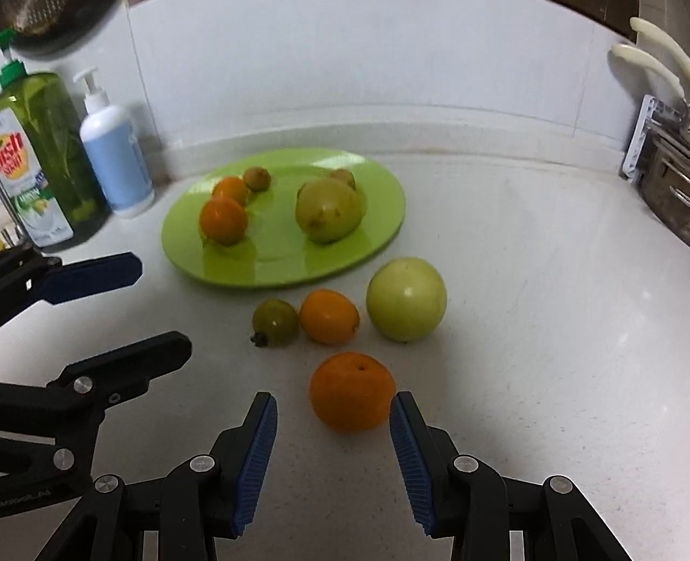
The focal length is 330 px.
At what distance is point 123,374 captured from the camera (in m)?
0.097

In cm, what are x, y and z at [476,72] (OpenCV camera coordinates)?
(16.6, -26.4, 33.9)

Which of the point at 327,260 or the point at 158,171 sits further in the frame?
the point at 158,171

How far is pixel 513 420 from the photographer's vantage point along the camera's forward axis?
16.3 centimetres

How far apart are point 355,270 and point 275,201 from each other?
0.123 m

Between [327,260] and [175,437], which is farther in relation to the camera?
[327,260]

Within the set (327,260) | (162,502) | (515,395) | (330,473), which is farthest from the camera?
(327,260)

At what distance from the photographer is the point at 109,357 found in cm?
9.4

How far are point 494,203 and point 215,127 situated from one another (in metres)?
0.336

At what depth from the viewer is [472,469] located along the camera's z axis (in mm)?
71

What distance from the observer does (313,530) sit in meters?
0.126

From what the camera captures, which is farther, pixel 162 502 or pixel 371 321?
pixel 371 321

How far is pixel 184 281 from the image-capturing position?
0.251 meters

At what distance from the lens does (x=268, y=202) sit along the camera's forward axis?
316 millimetres

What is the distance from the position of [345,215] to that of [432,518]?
20.7 cm

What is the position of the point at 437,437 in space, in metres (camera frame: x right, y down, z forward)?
(0.028, 0.046, 0.089)

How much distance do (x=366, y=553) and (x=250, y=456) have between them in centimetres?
9.6

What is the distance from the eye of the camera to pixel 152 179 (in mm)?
381

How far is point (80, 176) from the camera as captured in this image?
277 millimetres

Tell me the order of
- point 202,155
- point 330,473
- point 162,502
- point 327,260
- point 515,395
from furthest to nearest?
point 202,155 → point 327,260 → point 515,395 → point 330,473 → point 162,502

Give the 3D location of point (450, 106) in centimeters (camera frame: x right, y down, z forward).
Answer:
(13.6, -22.6, 37.4)

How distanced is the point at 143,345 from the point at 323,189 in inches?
6.81

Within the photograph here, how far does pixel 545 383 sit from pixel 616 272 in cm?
17.6
